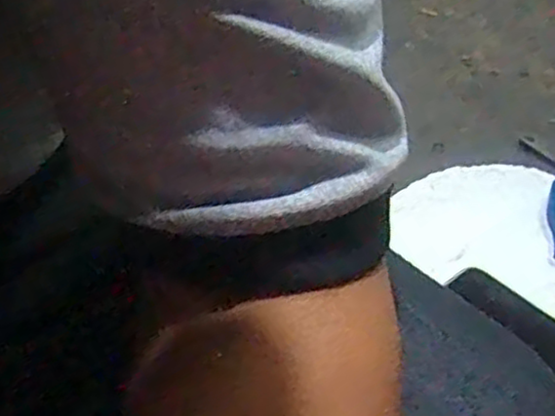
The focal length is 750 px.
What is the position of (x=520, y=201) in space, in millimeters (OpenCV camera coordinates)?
(192, -5, 580)

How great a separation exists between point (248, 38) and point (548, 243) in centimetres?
43.6

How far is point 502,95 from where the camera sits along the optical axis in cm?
120.6

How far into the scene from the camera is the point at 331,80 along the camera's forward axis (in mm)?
177

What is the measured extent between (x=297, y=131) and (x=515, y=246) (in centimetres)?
42.6

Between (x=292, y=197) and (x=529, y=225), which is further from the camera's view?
(x=529, y=225)

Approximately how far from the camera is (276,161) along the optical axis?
0.186 metres

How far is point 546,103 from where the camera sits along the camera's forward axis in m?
1.140

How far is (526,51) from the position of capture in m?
1.193

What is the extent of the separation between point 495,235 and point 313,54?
449mm

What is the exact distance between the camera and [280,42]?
0.540 feet

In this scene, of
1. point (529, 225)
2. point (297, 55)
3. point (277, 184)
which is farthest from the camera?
point (529, 225)

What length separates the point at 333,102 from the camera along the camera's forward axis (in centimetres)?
18.3

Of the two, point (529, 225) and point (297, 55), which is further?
point (529, 225)

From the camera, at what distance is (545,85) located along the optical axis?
115.8cm

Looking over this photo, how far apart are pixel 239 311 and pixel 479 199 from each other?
0.445 metres

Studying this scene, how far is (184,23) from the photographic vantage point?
0.158 m

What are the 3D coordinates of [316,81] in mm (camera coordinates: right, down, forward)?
(9, -30, 175)

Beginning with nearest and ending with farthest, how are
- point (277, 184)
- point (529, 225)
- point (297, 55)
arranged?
point (297, 55) < point (277, 184) < point (529, 225)

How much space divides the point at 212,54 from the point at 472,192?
483mm

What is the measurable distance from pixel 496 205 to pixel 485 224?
0.061 feet

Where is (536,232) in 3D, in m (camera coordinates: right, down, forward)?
(0.195, 0.018, 0.552)

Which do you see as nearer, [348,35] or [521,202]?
[348,35]
